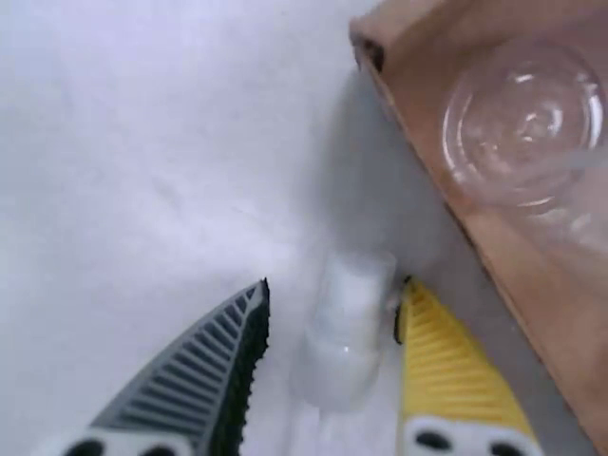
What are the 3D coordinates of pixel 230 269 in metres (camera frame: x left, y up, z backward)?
(0.021, -0.014, -0.135)

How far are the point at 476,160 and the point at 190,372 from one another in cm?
9.1

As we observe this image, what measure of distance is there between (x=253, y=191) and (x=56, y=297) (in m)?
0.08

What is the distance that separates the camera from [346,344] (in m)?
0.13

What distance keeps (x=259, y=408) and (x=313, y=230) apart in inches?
2.78

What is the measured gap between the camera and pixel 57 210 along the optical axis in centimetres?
13.2

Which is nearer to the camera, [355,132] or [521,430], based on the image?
[521,430]

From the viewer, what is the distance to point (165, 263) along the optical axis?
13.6cm

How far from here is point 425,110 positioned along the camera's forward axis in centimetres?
11.4

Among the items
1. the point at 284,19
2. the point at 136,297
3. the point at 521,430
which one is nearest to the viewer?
the point at 521,430

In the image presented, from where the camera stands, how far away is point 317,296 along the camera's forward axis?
0.446 feet

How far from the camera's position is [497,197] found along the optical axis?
122mm

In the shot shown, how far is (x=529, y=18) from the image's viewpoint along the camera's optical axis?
4.12 inches

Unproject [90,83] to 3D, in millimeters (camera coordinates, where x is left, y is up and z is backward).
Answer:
(56, 38, -118)

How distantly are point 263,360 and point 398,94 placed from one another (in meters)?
0.09

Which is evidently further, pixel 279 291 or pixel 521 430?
pixel 279 291

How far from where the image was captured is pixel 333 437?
5.94 inches

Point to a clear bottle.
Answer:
(524, 123)

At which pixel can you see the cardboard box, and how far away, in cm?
[446, 181], 12.0 cm
